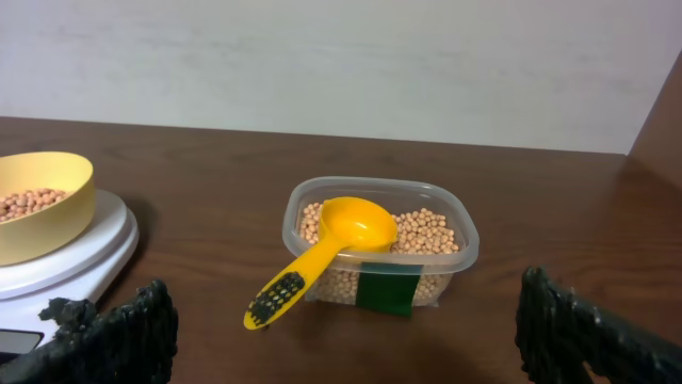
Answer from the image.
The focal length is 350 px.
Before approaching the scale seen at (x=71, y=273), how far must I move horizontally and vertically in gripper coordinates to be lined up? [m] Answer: The in-plane displacement from the gripper axis to the scale seen at (x=71, y=273) amounts to 0.211 m to the left and 0.101 m down.
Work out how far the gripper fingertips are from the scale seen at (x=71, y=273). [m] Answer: The scale sits 0.275 m from the gripper's fingertips.
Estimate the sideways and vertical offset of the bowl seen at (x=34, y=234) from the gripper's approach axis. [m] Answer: Aligning the claw with the bowl seen at (x=34, y=234) in the end effector's frame takes 0.225 m to the left and 0.063 m down.
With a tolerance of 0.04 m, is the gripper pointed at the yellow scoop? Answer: No
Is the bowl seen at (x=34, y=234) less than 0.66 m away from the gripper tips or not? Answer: Yes
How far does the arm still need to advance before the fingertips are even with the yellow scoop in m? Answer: Along where the gripper points, the separation between its tips and the yellow scoop is 0.179 m.
